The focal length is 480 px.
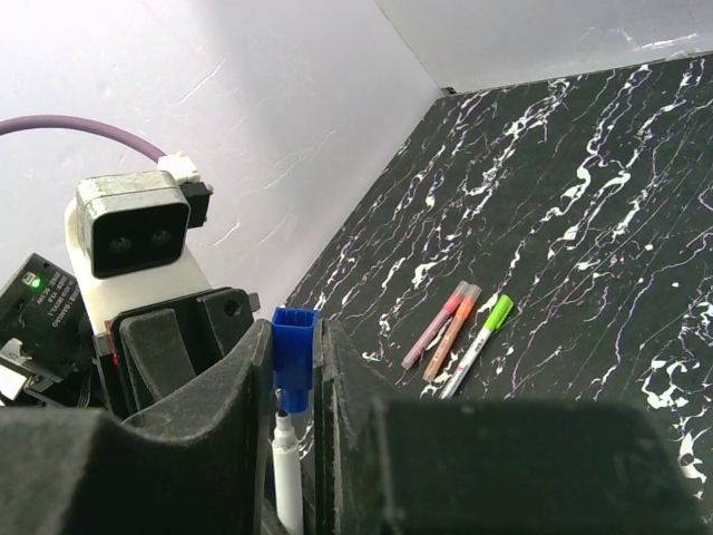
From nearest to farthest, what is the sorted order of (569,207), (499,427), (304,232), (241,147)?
1. (499,427)
2. (569,207)
3. (241,147)
4. (304,232)

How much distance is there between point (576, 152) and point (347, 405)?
59.4cm

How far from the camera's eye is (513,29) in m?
0.722

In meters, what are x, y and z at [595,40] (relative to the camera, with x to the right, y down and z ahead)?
(0.311, -0.296, 0.652)

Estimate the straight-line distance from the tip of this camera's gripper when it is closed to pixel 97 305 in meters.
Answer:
0.111

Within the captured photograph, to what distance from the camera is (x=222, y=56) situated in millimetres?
733

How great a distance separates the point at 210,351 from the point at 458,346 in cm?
35.7

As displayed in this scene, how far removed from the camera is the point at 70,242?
209mm

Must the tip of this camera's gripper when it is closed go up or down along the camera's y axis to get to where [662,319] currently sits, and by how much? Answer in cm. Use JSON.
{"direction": "down", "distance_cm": 2.3}

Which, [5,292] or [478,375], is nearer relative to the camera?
[5,292]

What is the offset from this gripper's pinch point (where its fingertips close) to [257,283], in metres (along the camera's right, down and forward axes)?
(-0.154, 0.010, 0.686)

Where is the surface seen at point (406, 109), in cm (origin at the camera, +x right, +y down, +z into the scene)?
(9.1, -29.6, 91.7)

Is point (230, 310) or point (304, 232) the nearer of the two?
point (230, 310)

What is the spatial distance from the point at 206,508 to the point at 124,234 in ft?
0.547

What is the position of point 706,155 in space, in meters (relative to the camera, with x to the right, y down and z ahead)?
(0.325, -0.104, 0.470)

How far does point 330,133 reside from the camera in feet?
2.789

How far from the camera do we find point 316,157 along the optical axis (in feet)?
2.774

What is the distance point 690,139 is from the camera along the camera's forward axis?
49.3cm

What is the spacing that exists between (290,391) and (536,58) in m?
0.740

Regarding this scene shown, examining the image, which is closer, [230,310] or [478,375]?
[230,310]

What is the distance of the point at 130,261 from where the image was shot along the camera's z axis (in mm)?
209

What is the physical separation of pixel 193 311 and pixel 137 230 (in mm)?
44

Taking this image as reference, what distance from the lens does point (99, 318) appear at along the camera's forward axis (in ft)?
0.671

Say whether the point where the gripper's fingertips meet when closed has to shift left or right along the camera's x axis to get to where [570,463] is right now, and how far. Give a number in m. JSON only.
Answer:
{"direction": "right", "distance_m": 0.033}

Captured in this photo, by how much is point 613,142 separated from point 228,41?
0.555 metres

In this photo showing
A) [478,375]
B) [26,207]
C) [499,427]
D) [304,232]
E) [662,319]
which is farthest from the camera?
[304,232]

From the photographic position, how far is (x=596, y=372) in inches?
16.15
